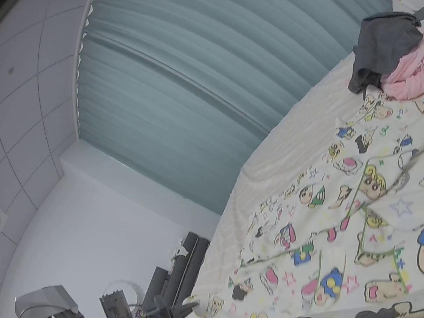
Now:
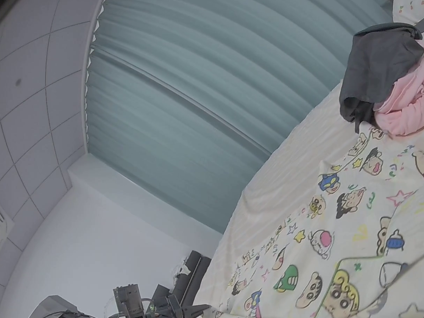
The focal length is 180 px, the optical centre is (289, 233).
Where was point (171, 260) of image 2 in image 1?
[168, 242]
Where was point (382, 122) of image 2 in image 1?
[388, 90]
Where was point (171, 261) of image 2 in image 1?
[168, 243]
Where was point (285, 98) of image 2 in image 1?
[285, 77]
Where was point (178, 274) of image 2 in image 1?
[176, 256]
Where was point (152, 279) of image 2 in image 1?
[150, 264]
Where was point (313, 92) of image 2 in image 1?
[312, 72]
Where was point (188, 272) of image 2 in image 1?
[186, 253]
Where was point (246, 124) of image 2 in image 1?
[245, 103]
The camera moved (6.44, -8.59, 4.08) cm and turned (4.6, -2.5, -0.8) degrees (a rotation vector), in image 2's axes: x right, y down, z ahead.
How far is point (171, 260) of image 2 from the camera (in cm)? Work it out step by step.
In image 1: (168, 242)
Lens distortion: too large to triangulate
Estimated depth: about 216.1 cm
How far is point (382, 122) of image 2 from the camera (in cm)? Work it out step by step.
In image 1: (388, 90)
Lens distortion: too large to triangulate
Estimated depth: about 24.1 cm
